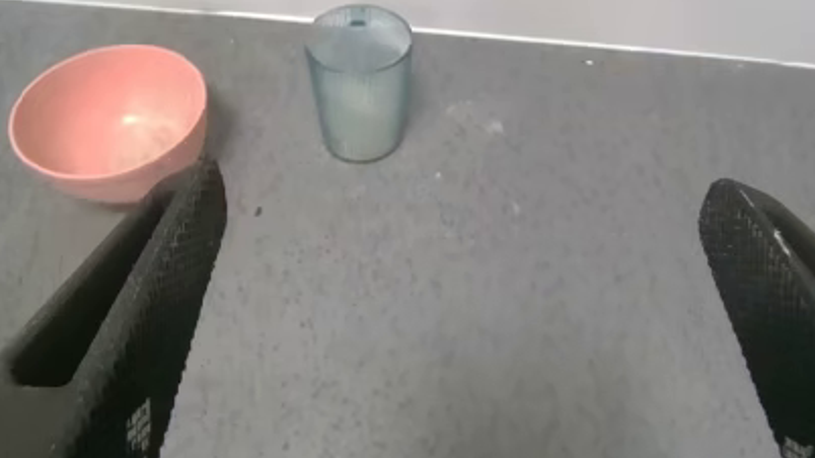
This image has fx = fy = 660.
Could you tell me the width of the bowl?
0.148 m

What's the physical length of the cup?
0.130 m

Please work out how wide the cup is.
0.072 m

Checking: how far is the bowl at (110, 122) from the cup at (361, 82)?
0.234 m

